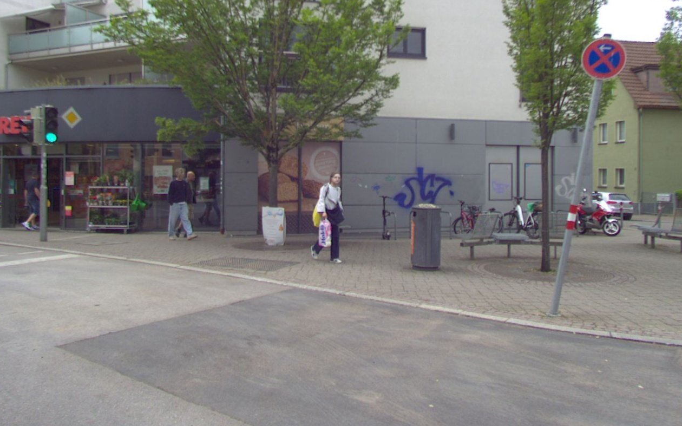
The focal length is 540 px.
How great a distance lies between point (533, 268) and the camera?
9.48m

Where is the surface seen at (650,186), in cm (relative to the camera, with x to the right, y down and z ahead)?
(1825, -158, 3238)

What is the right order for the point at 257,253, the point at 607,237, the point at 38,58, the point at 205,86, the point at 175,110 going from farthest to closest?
1. the point at 38,58
2. the point at 175,110
3. the point at 607,237
4. the point at 205,86
5. the point at 257,253

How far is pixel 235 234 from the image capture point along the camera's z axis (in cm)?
1613

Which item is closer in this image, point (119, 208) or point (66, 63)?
point (119, 208)

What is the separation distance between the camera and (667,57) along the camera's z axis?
12177mm

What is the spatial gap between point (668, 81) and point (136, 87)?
17.2 m

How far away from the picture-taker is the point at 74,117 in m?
13.7

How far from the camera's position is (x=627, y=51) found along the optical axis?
18.2 ft

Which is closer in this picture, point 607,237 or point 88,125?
point 607,237

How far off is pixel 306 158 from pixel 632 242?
9125 mm

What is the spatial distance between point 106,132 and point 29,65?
10852mm

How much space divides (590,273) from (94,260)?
887 cm

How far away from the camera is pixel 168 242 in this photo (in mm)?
14052

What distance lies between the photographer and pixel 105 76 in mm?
25016

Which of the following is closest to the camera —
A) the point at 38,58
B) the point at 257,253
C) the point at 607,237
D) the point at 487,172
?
the point at 257,253

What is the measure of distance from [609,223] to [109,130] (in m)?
15.5

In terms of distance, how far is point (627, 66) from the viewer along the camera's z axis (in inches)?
219

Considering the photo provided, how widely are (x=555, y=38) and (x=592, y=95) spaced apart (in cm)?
143

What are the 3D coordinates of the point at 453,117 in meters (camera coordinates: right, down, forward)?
(3.70, -3.05, 17.67)

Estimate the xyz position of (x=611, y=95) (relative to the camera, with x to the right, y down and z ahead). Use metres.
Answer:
(4.12, -1.75, 8.25)

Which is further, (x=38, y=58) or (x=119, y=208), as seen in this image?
(x=38, y=58)

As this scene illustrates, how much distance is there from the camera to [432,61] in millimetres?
17361
